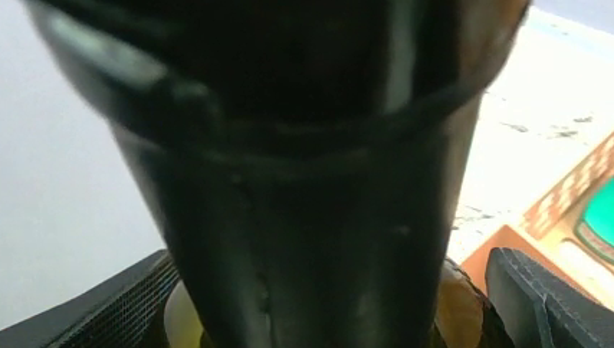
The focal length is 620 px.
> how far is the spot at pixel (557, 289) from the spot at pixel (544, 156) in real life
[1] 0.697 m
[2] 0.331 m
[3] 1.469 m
[2]
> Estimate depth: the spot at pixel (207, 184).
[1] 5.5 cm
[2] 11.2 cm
[1]
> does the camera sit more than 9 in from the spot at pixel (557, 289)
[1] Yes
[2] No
[2]
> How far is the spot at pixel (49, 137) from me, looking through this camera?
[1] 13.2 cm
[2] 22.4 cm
[2]
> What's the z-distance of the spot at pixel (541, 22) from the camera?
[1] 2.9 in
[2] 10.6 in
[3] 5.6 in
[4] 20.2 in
[4]
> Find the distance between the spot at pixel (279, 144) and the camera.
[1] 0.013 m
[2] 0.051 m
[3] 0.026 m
[2]
